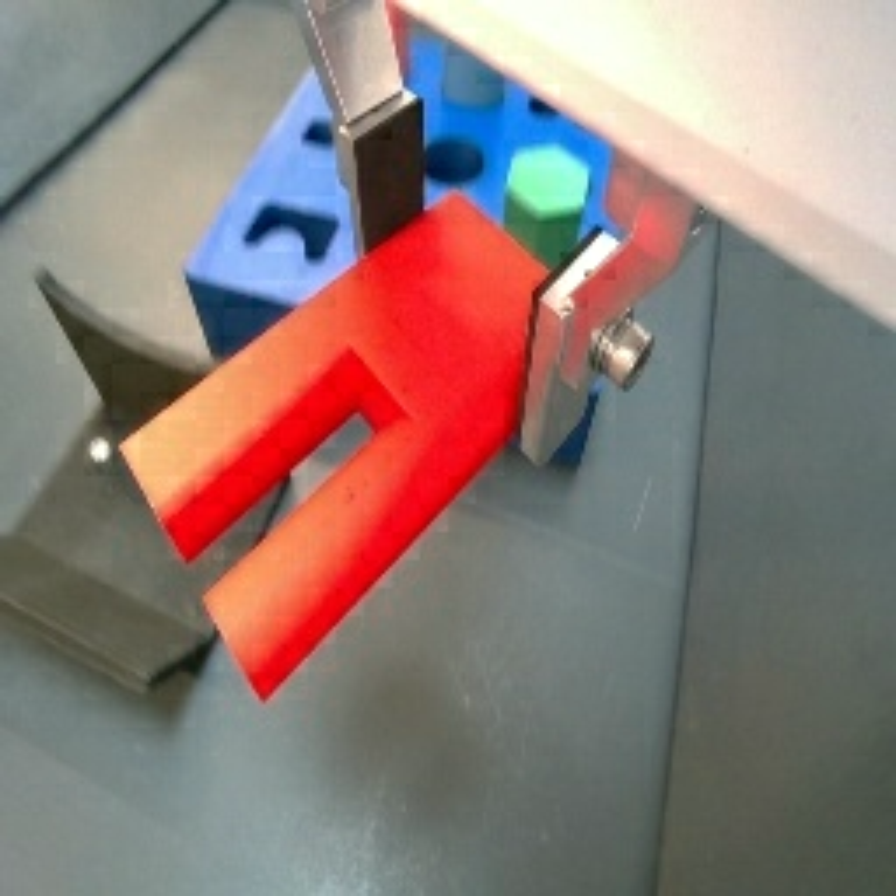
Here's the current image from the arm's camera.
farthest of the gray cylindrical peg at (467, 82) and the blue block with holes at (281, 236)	the gray cylindrical peg
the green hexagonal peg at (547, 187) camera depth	25.0cm
